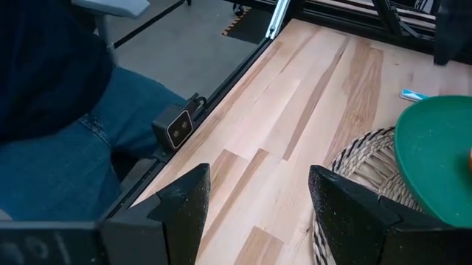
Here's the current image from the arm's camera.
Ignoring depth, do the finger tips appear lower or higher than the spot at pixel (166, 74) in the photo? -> lower
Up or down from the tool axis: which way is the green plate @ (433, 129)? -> down
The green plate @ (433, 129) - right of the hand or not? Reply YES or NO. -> YES
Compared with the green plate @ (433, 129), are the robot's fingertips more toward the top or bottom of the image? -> bottom
